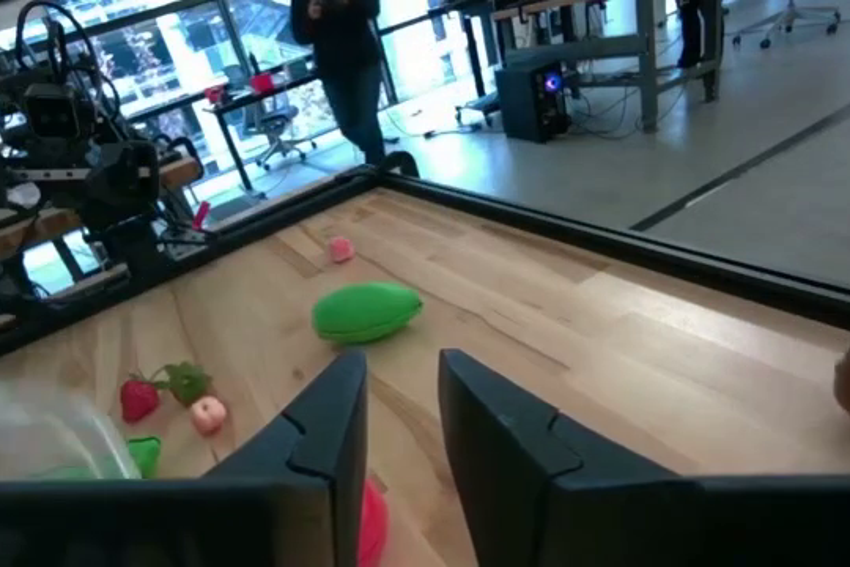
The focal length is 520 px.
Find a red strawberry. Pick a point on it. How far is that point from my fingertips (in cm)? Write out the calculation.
Where the fingertips would meet: at (415, 371), depth ≈ 10.9 cm
Red strawberry: at (139, 392), depth ≈ 44.9 cm
Forward = object depth - fingertip depth = 44.9 - 10.9 = 34.0 cm
Right of the fingertips ≈ -20.9 cm
Down from the fingertips ≈ 7.7 cm
Straight-line distance = √(forward² + right² + down²) = √(34.0² + (-20.9)² + 7.7²) = 40.6 cm
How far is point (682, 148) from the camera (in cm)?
277.8
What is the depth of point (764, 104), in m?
2.993
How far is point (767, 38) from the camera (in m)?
3.985
